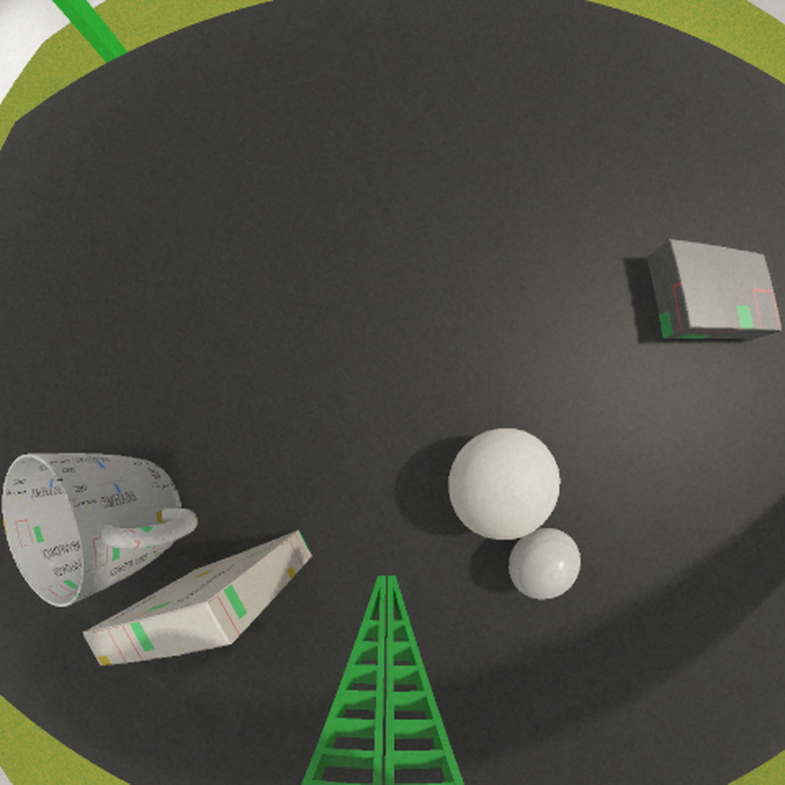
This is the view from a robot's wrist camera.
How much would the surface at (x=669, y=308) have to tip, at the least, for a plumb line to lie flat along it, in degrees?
0 degrees
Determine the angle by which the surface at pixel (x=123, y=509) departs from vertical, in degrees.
2 degrees
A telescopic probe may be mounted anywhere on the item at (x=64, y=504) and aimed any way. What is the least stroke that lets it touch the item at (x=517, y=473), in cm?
13.5 cm
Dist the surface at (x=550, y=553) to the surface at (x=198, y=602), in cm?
15.9 cm
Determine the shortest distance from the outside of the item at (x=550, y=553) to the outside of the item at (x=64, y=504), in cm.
17.0 cm
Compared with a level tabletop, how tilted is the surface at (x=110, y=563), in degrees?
89 degrees
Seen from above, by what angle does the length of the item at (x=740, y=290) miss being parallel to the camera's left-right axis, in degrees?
3 degrees
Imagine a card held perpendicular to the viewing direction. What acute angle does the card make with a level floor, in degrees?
7 degrees
